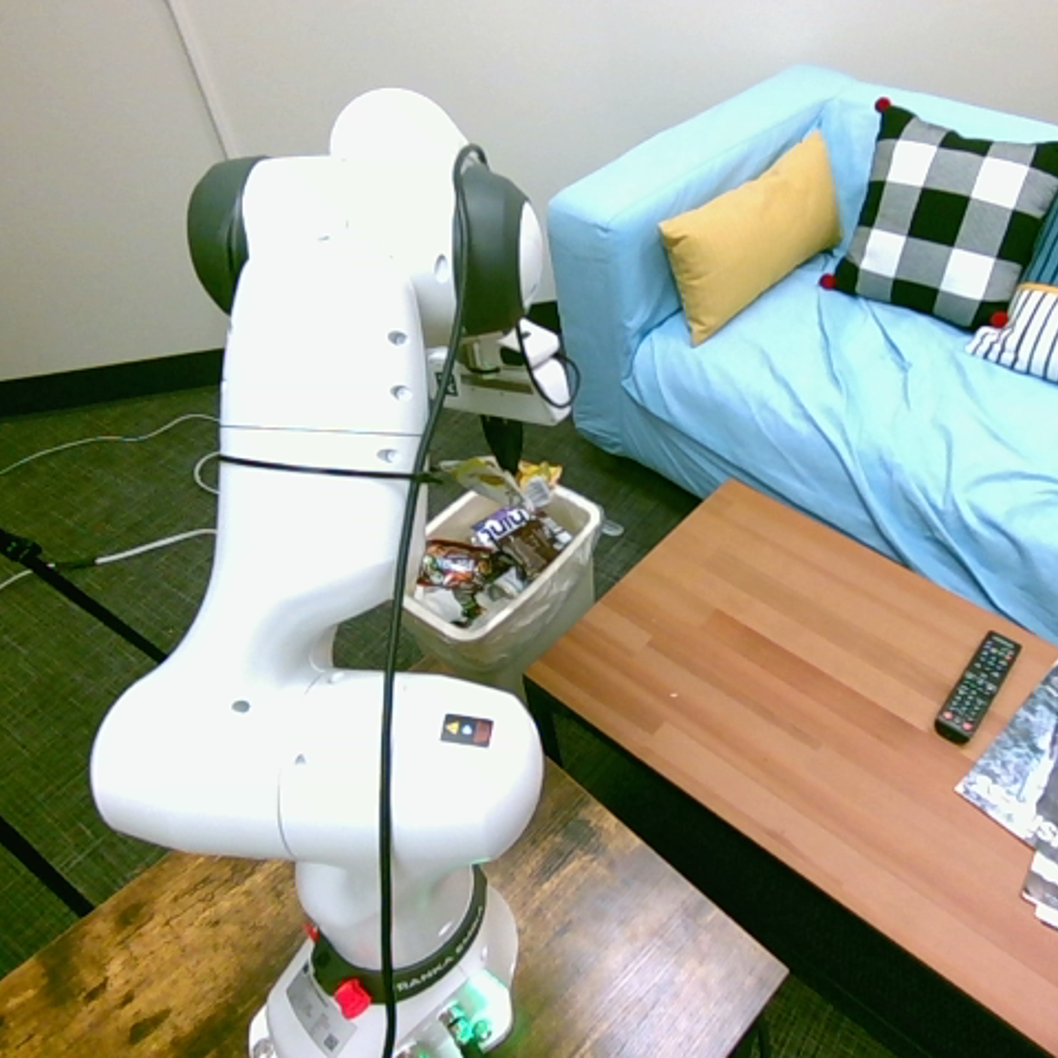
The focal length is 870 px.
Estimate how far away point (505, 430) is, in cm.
112.0
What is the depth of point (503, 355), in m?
1.024
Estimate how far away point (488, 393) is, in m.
1.090
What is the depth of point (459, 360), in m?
1.050
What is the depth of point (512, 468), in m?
1.151
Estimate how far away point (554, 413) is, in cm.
105.4
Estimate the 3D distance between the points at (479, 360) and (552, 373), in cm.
8.7
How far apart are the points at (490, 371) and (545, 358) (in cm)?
7.5
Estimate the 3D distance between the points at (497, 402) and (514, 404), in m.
0.027
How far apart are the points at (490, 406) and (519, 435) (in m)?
0.057
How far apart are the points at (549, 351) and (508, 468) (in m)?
0.188
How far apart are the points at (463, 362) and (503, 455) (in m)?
0.147
